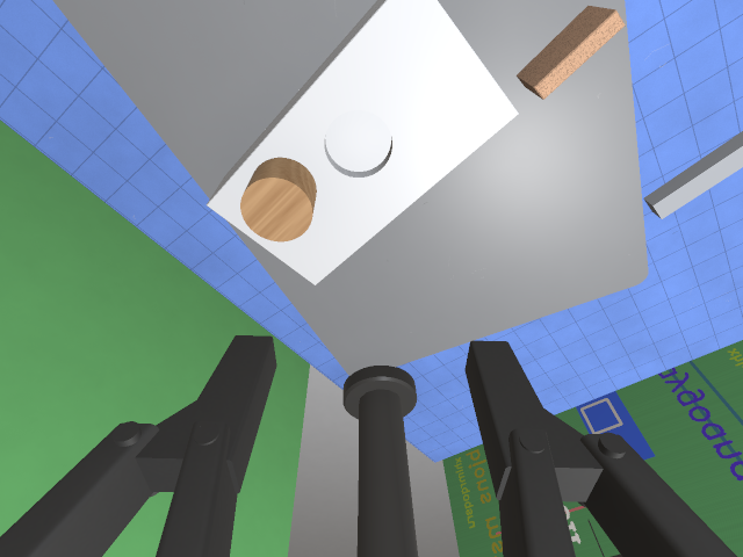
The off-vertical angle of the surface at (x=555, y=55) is 0 degrees.
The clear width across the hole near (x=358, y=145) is 0.046 metres.
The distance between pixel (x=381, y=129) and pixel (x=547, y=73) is 0.113 metres.
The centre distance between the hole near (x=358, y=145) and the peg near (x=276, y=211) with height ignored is 0.061 metres.
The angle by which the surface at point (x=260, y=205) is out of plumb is 90 degrees.
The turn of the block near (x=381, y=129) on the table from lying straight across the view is 44 degrees.
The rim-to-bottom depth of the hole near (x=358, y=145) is 0.011 metres.
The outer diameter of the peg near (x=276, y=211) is 0.046 metres.
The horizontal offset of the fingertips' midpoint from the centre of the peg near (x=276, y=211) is 0.072 metres.
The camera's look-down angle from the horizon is 53 degrees.
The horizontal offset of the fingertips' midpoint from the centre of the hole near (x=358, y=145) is 0.014 metres.
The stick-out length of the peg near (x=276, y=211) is 0.034 metres.
